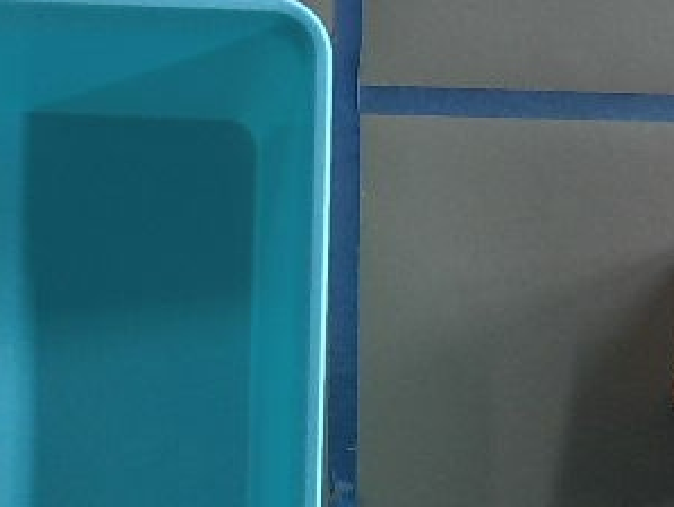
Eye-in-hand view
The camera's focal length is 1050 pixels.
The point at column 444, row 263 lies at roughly 375 mm from the camera.
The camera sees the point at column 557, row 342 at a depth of 378 mm.
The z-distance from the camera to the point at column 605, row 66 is 387 mm.
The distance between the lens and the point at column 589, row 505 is 376 mm.
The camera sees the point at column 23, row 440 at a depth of 348 mm.
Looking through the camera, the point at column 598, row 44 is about 388 mm away.
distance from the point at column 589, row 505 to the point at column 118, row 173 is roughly 202 mm
